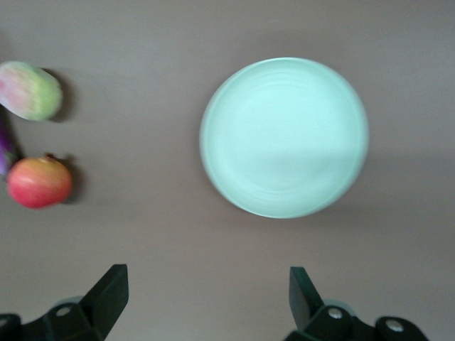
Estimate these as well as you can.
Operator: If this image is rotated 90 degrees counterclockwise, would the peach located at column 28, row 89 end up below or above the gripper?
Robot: Below.
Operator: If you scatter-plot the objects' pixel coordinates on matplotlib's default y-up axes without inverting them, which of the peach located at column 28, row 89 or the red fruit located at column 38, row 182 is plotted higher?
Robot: The red fruit.
